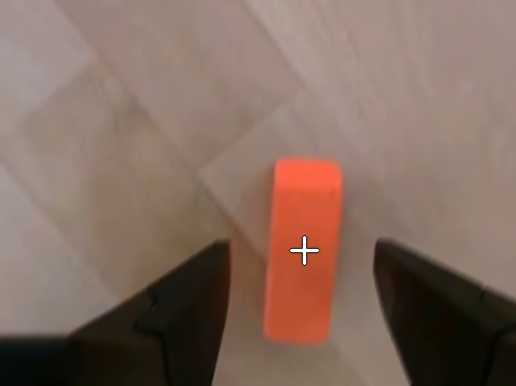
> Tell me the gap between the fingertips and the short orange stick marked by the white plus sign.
0.008 metres
